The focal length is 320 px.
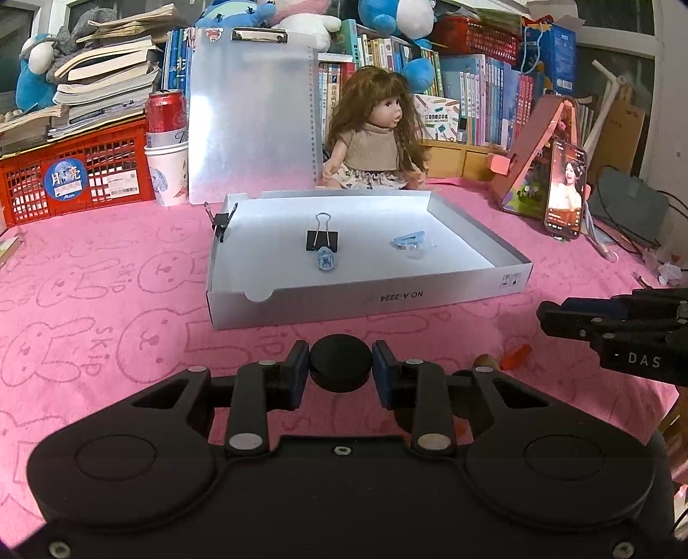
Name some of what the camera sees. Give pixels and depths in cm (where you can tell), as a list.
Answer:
- black binder clip [323,239]: 33.7 cm
- black disc [341,361]: 13.0 cm
- stand [526,166]: 48.0 cm
- clear clipboard [254,115]
- red crate [77,171]: 40.4 cm
- white box [366,296]: 24.2 cm

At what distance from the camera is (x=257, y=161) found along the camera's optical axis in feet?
1.564

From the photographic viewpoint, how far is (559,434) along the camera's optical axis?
0.053 m

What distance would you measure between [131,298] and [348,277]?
206 millimetres

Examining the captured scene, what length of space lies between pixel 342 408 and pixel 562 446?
146 mm

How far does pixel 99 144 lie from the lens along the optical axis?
0.396 m

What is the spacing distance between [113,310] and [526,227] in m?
0.580

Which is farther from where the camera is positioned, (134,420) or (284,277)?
(284,277)

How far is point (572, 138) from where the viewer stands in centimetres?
43.2

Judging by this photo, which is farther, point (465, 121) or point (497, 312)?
point (465, 121)

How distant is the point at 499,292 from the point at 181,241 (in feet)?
1.157

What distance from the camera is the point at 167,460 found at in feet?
0.157

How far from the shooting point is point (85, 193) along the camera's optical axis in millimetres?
428

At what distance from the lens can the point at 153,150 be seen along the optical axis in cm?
39.6

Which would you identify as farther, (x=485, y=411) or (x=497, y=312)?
(x=497, y=312)

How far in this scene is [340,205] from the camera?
435 mm

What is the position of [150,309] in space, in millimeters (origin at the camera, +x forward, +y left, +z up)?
(236, 163, -33)

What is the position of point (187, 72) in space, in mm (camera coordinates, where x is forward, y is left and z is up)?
(413, 256, 328)
